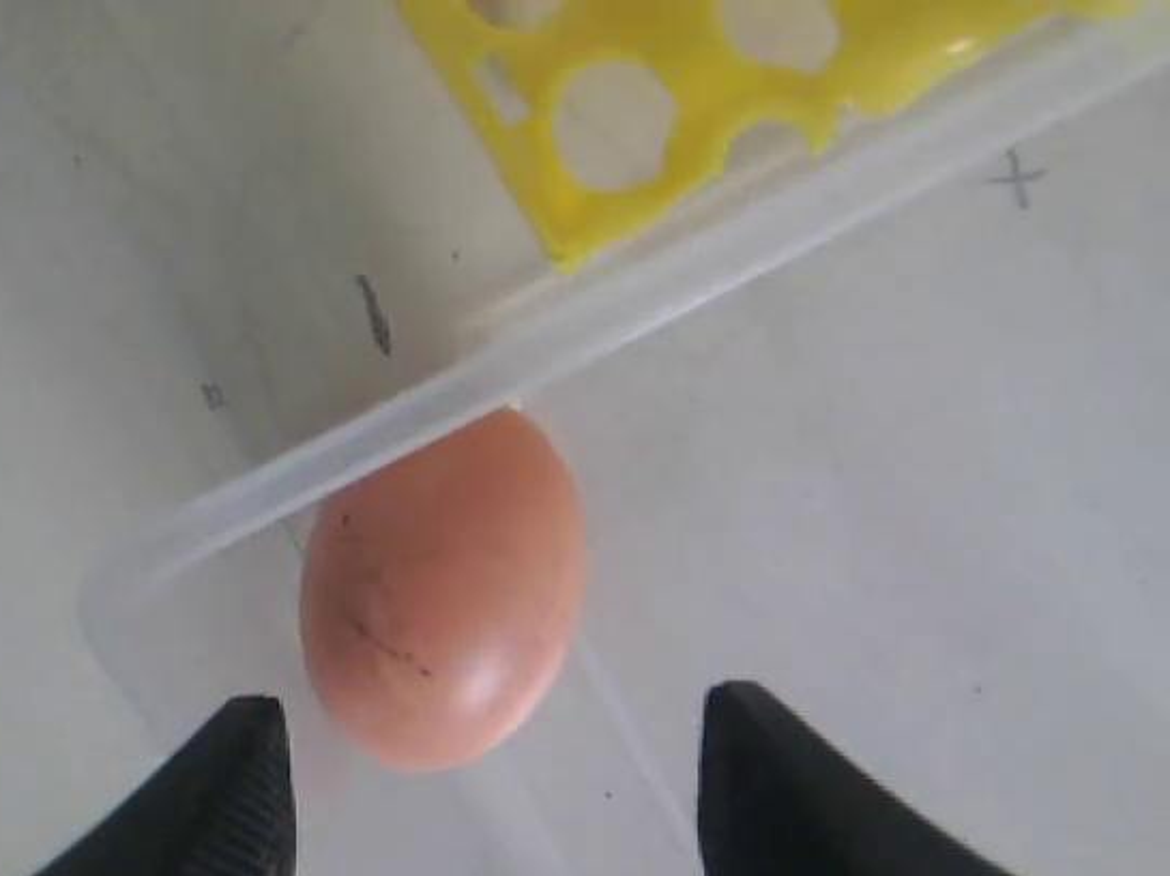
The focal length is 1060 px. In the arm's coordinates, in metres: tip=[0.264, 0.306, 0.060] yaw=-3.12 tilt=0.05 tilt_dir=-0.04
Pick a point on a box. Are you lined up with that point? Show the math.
Box: pixel (374, 441)
Spot straight below the gripper: (497, 660)
Gap right in the image ≈ -0.023 m
Gap up in the image ≈ 0.015 m
Image right, in the arm's axes = (cos(yaw), sin(yaw)) = (cos(-3.12), sin(-3.12)) = (-1.000, -0.022)
Image up, in the arm's axes = (-sin(yaw), cos(yaw)) = (0.022, -1.000)
Move = gap right * image right + gap up * image up = -0.023 * (-1.000, -0.022) + 0.015 * (0.022, -1.000) = (0.023, -0.014) m
Goal = tip + move = (0.264, 0.306) + (0.023, -0.014) = (0.287, 0.292) m
Length of the move = sqrt(0.023^2 + (-0.014)^2) = 0.027 m
Lined up (within 0.02 m)? 0.027 >= 0.02, so no
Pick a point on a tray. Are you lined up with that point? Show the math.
Tray: pixel (550, 194)
Spot straight below the gripper: (497, 660)
Gap right in the image ≈ 0.004 m
Gap up in the image ≈ 0.060 m
Image right, in the arm's axes = (cos(yaw), sin(yaw)) = (cos(-3.12), sin(-3.12)) = (-1.000, -0.022)
Image up, in the arm's axes = (-sin(yaw), cos(yaw)) = (0.022, -1.000)
Move = gap right * image right + gap up * image up = 0.004 * (-1.000, -0.022) + 0.060 * (0.022, -1.000) = (-0.003, -0.060) m
Goal = tip + move = (0.264, 0.306) + (-0.003, -0.060) = (0.261, 0.246) m
Length of the move = sqrt((-0.003)^2 + (-0.060)^2) = 0.060 m
Lined up (within 0.02 m)? 0.060 >= 0.02, so no
